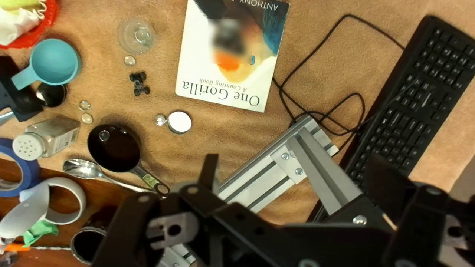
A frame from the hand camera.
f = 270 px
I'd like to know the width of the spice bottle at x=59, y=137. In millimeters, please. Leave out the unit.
55
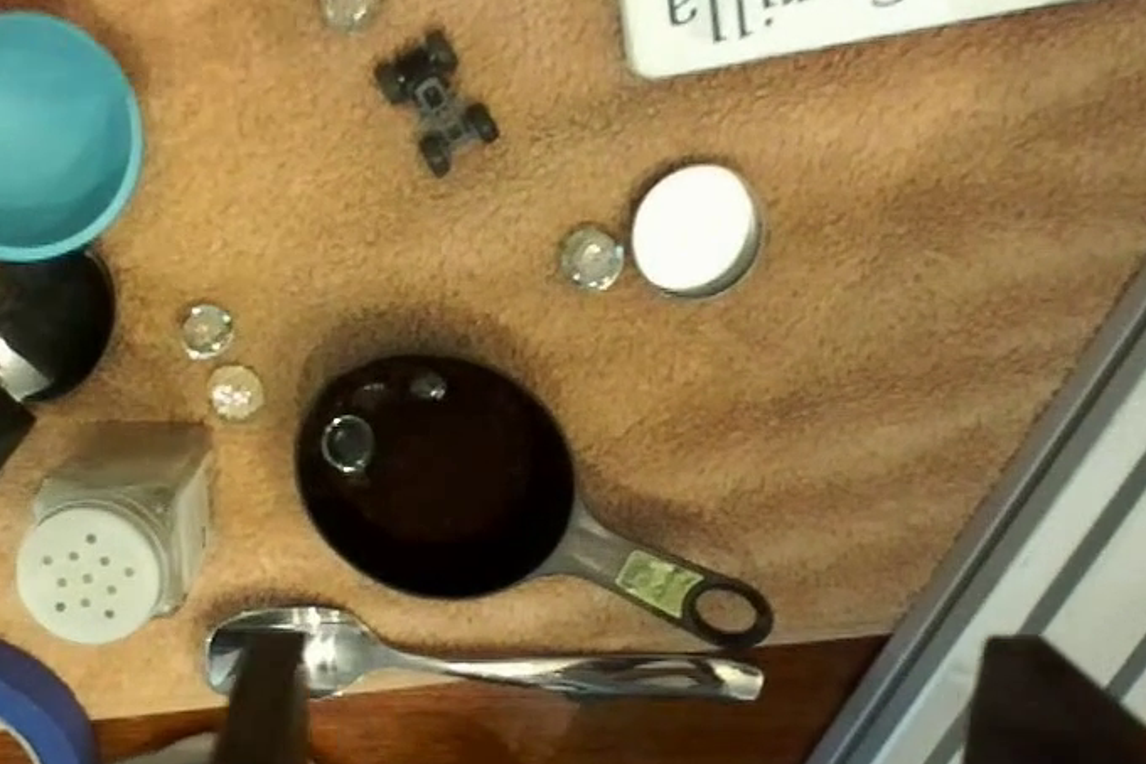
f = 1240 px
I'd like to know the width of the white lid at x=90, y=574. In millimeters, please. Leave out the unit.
40
